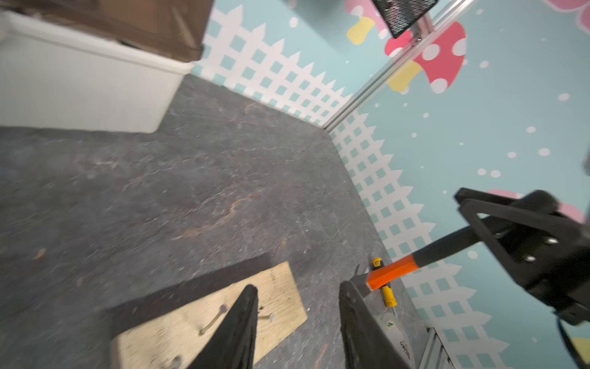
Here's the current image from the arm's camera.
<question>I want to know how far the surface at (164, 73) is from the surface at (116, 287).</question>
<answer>About 21.2 centimetres.</answer>
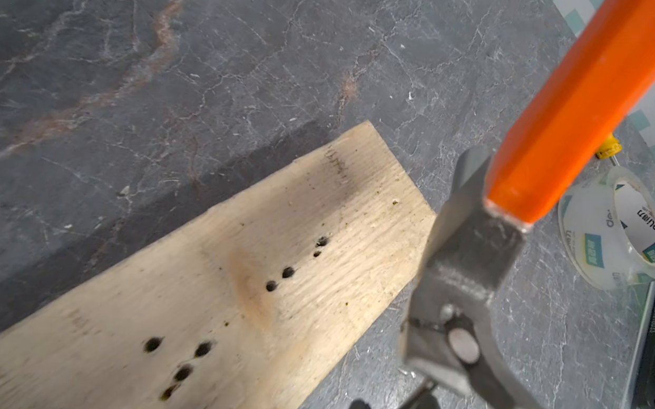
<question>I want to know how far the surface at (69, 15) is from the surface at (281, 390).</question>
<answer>About 20.0 centimetres.</answer>
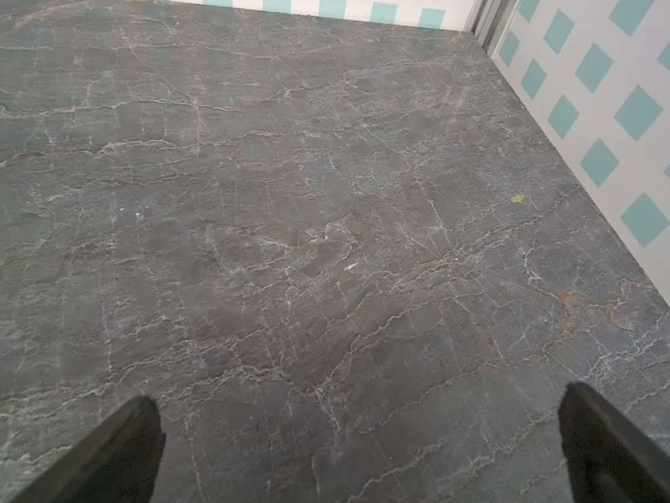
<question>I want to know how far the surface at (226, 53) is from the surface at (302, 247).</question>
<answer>About 19.4 centimetres.</answer>
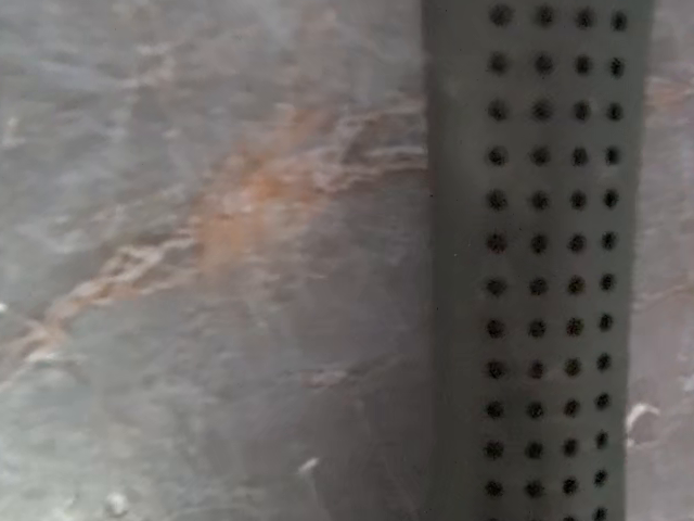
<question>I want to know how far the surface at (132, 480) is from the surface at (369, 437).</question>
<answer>About 2.8 centimetres.</answer>
